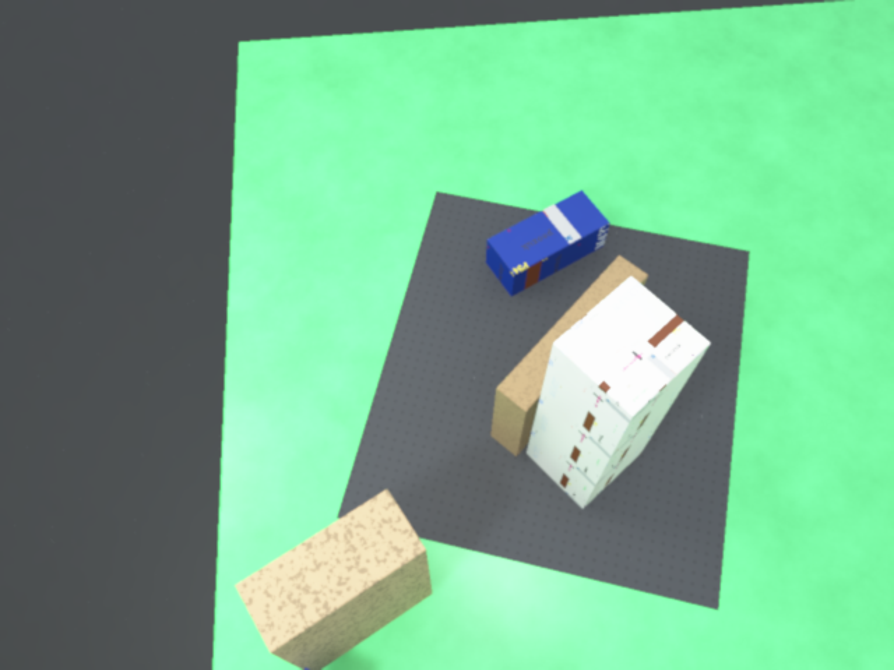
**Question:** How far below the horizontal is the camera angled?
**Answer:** 63 deg

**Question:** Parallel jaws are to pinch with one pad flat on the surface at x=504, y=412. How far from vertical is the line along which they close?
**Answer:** 90 deg

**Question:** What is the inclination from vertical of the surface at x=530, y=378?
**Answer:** 90 deg

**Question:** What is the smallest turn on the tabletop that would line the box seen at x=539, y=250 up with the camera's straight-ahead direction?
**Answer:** 59 deg

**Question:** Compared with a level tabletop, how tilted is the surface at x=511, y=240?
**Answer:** 0 deg

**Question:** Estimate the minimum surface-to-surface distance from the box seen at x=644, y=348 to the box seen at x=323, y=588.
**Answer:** 145 millimetres

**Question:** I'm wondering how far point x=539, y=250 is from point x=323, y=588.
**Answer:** 418 millimetres

